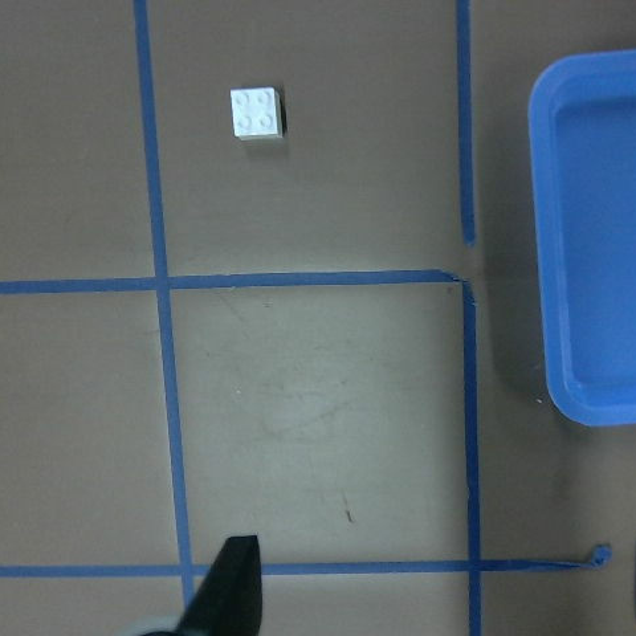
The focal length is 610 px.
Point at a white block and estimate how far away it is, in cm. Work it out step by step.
Pixel: (257, 111)
Edge pixels: (255, 88), (258, 138)
Span in the image = √((258 - 255)² + (138 - 88)²) = 50 px
Real span ≈ 3.6 cm
Depth = focal length · real span / span in the image = 610 · 3.6 / 50 = 43.9 cm
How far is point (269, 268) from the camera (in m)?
0.483
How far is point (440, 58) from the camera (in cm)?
46.0
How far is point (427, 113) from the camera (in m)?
0.466
